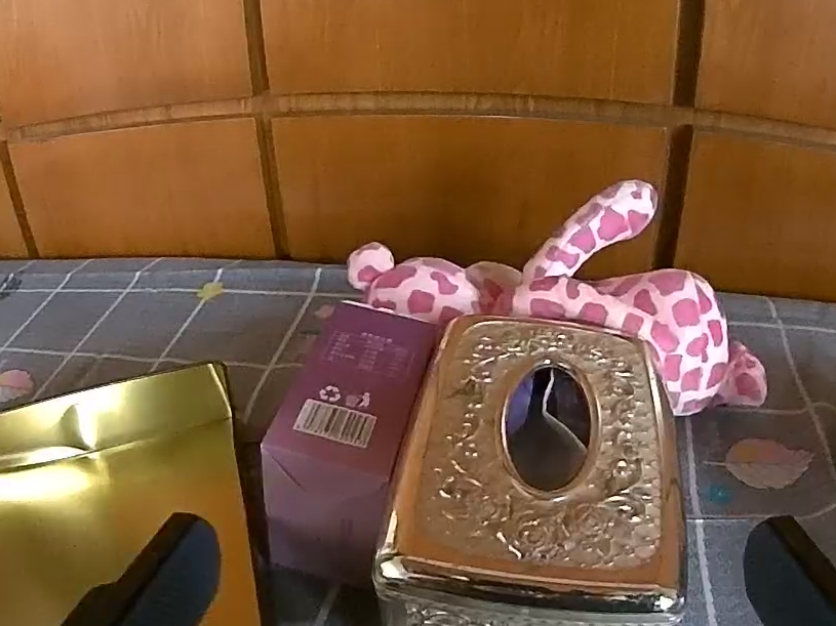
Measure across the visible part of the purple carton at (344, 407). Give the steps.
Physical span ~ 14.4 cm
Edges: (300, 568), (372, 308)
Apparent span = sqrt((372 - 300)**2 + (568 - 308)**2) = 270 px
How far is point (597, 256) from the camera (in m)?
0.587
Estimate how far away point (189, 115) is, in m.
0.550
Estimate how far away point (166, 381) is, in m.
0.384
